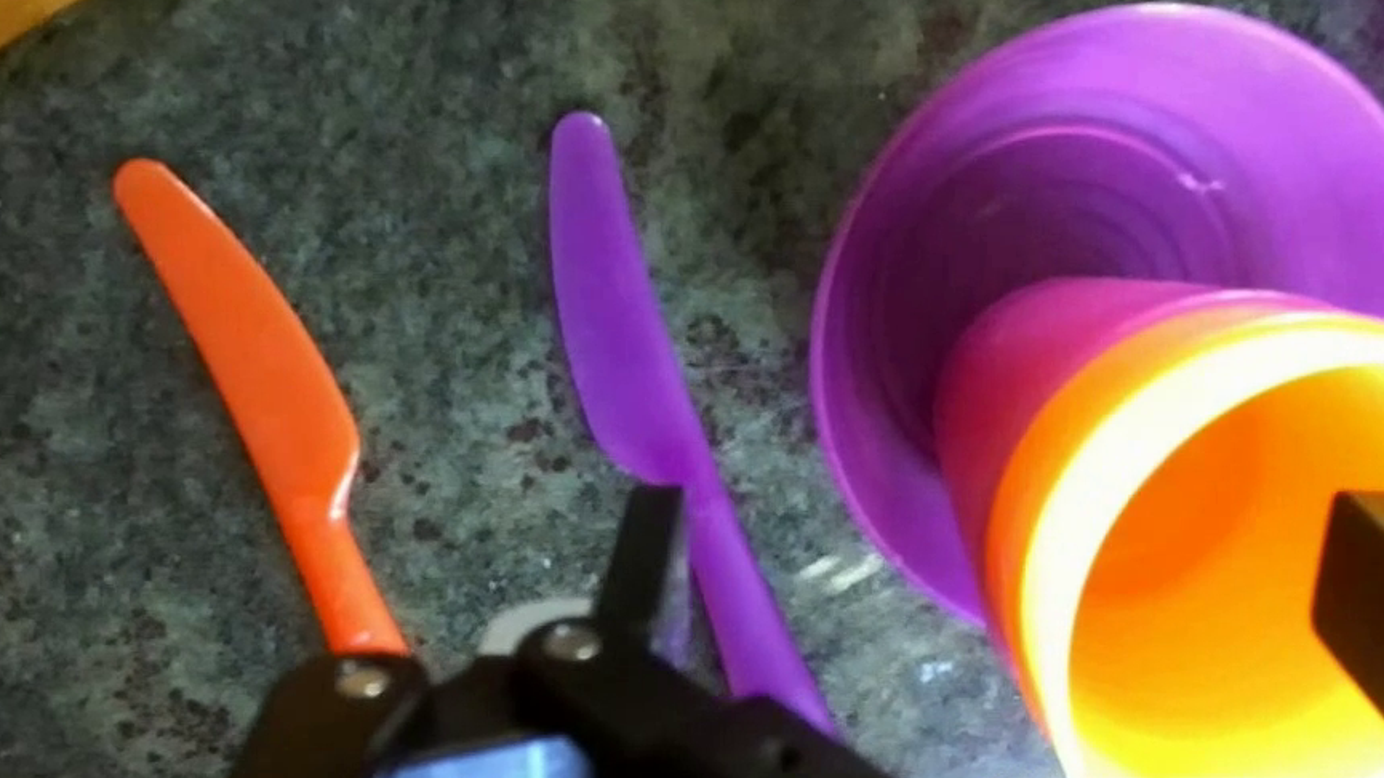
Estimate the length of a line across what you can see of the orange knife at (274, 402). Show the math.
True span ≈ 2.3 cm
Edge pixels: (233, 423), (331, 376)
Span in pixels = √((331 - 233)² + (423 - 376)²) = 109 px
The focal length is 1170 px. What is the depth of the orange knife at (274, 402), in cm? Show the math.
Depth = focal length · true span / span in pixels = 1170 · 2.3 / 109 = 24.7 cm
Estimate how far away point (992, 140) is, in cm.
24.4
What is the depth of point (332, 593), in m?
0.25
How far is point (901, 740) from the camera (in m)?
0.28
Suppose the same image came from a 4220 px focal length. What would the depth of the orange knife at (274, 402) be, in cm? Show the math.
Depth = focal length · true span / span in pixels = 4220 · 2.3 / 109 = 89.0 cm
